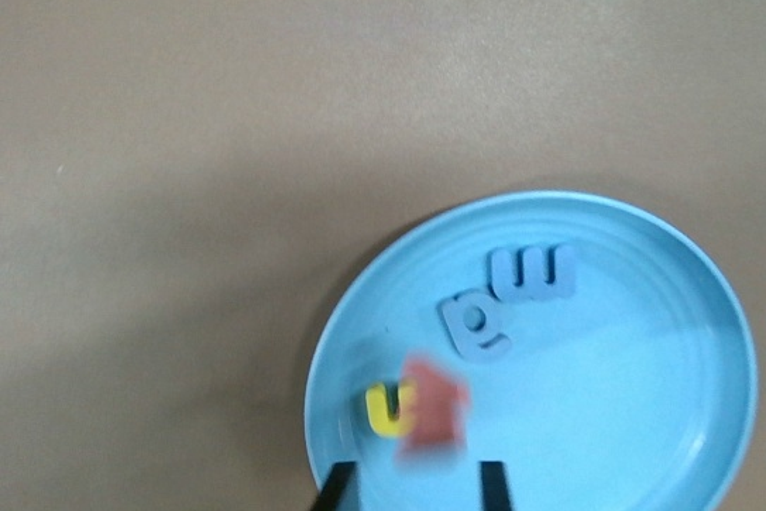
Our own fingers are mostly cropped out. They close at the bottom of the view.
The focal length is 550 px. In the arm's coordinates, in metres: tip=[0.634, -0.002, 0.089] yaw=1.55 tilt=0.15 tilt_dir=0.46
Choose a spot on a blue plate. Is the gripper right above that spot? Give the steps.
Blue plate: pixel (615, 398)
Where the gripper would land: (415, 382)
Error right in the image ≈ 0.093 m
Error up in the image ≈ -0.016 m
Image right, in the arm's axes = (cos(yaw), sin(yaw)) = (cos(1.55), sin(1.55)) = (0.021, 1.000)
Image up, in the arm's axes = (-sin(yaw), cos(yaw)) = (-1.000, 0.021)
Move = error right · image right + error up · image up = 0.093 · (0.021, 1.000) + (-0.016) · (-1.000, 0.021) = (0.018, 0.093) m
New position = tip + move = (0.634, -0.002) + (0.018, 0.093) = (0.652, 0.091) m
Length of the move = √(0.018² + 0.093²) = 0.095 m
Lined up (within 0.02 m)? 0.095 ≥ 0.02, so no
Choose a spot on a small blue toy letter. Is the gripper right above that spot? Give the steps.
Small blue toy letter: pixel (471, 315)
Where the gripper would land: (415, 382)
Error right in the image ≈ 0.025 m
Error up in the image ≈ 0.028 m
Image right, in the arm's axes = (cos(yaw), sin(yaw)) = (cos(1.55), sin(1.55)) = (0.021, 1.000)
Image up, in the arm's axes = (-sin(yaw), cos(yaw)) = (-1.000, 0.021)
Move = error right · image right + error up · image up = 0.025 · (0.021, 1.000) + 0.028 · (-1.000, 0.021) = (-0.027, 0.026) m
New position = tip + move = (0.634, -0.002) + (-0.027, 0.026) = (0.607, 0.024) m
Length of the move = √((-0.027)² + 0.026²) = 0.037 m
Lined up (within 0.02 m)? 0.037 ≥ 0.02, so no
